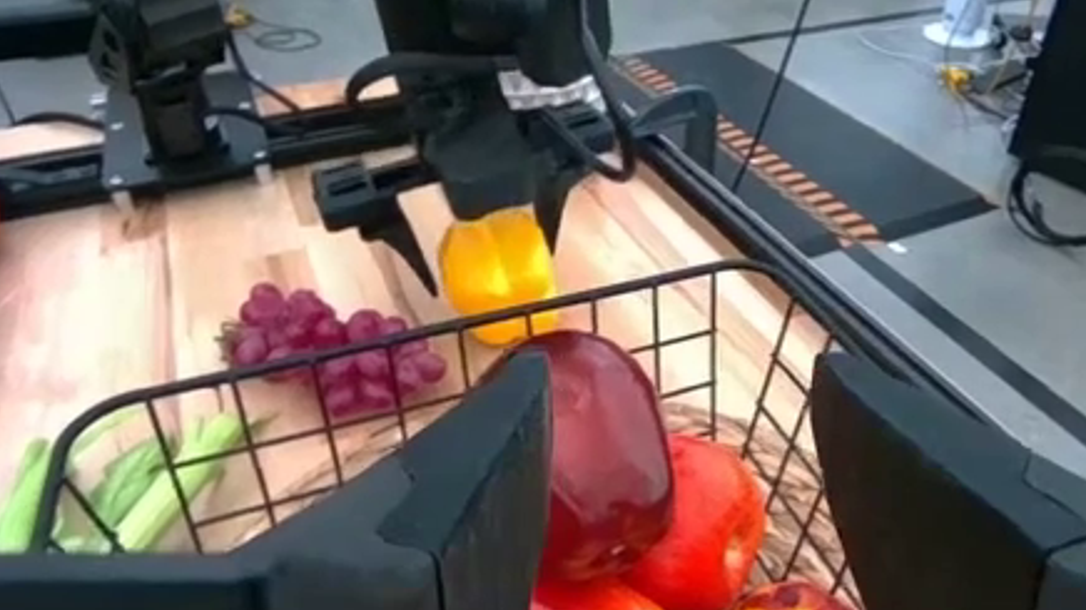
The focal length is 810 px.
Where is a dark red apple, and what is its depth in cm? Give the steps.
Position in the image: (609, 439)
Edge pixels: (578, 333), (614, 574)
Apparent size = √((614 - 578)² + (574 - 333)²) = 244 px
Physical size ≈ 8.6 cm
Distance = focal length × physical size / apparent size = 810 × 8.6 / 244 = 28.5 cm
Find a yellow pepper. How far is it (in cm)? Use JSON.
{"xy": [499, 272], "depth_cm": 49.1}
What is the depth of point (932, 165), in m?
2.481
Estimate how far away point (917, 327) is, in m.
1.816
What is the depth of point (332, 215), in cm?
45.6
